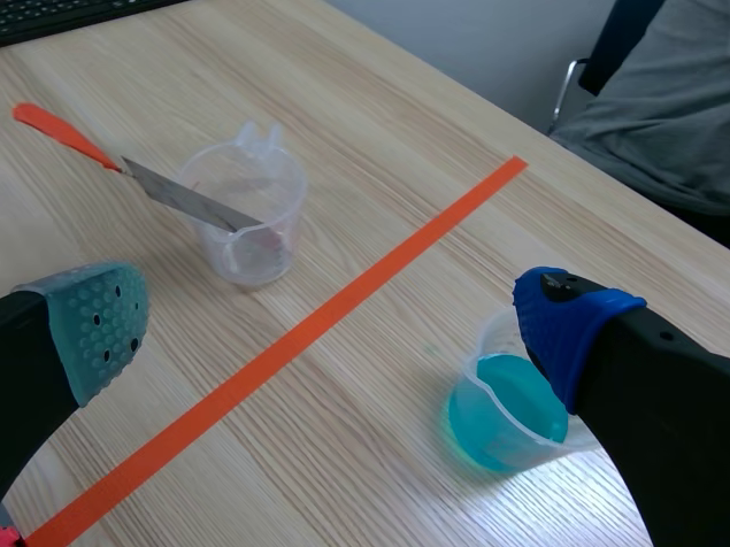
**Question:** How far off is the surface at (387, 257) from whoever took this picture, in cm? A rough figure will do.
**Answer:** 41

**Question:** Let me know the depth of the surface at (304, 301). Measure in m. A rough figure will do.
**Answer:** 0.37

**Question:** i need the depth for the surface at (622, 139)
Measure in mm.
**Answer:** 690

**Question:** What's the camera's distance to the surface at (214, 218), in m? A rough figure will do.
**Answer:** 0.32

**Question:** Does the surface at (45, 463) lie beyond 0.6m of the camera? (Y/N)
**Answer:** N

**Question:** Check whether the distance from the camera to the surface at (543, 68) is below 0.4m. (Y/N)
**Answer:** N

